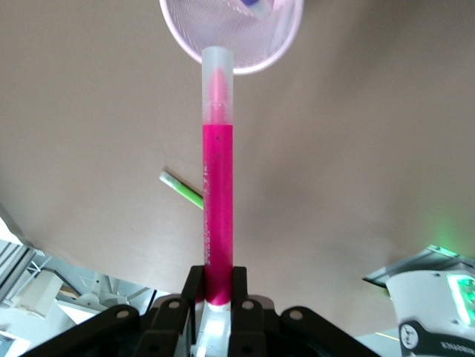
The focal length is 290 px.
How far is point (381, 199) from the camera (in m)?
0.418
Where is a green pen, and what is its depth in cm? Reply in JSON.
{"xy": [172, 181], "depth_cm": 48.3}
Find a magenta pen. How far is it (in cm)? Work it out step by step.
Pixel: (217, 59)
Edge pixels: (217, 46), (217, 307)
Size in the image = 307 − 46 = 261 px
Real size ≈ 12.5 cm
Depth = focal length × real size ÷ size in the image = 290 × 12.5 ÷ 261 = 13.9 cm
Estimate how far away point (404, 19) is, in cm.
23.9
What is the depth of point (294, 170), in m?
0.410
